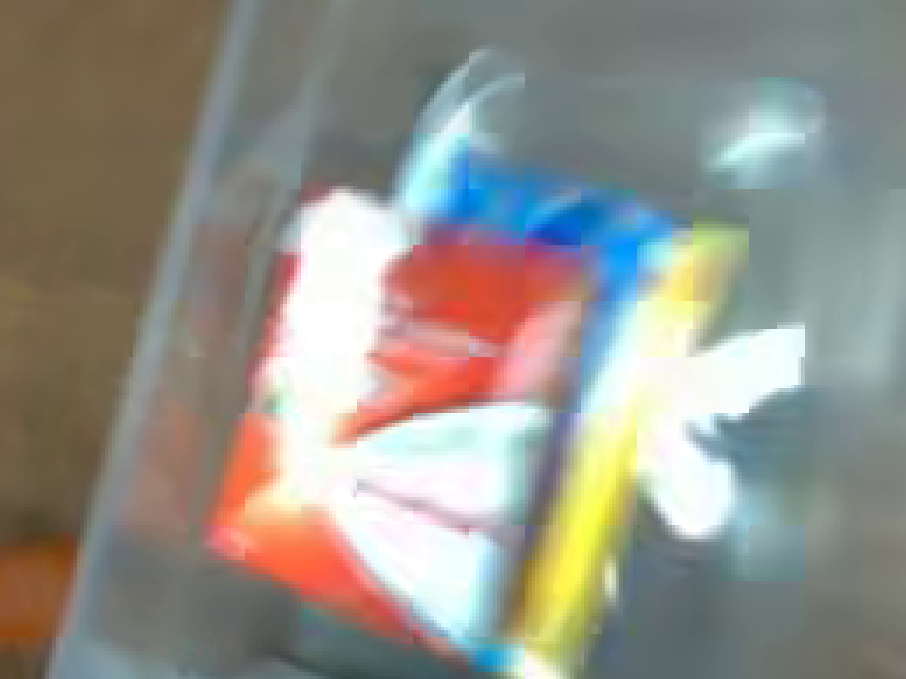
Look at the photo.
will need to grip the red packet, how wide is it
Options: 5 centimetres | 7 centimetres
7 centimetres

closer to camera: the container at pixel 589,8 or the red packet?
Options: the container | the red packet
the red packet

